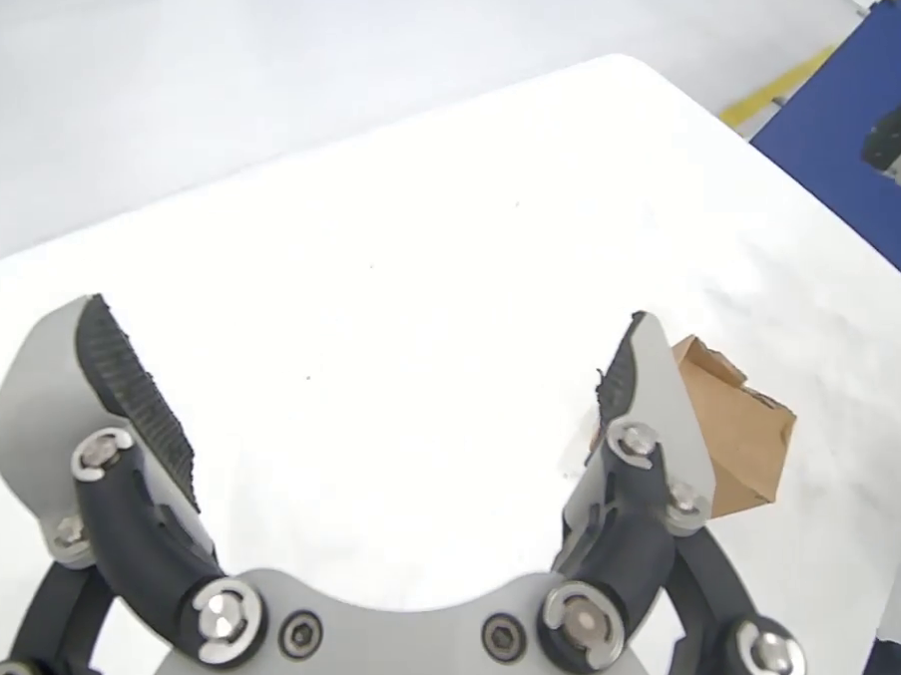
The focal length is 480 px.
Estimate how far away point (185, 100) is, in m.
1.38
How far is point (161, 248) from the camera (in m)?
0.35
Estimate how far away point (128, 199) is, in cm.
116.2
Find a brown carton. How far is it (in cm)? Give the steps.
Position in the image: (746, 429)
Edge pixels: (728, 361), (763, 504)
Apparent size = sqrt((763 - 728)^2 + (504 - 361)^2) = 147 px
Real size: about 8.9 cm
Depth = focal length * real size / apparent size = 480 * 8.9 / 147 = 29.1 cm
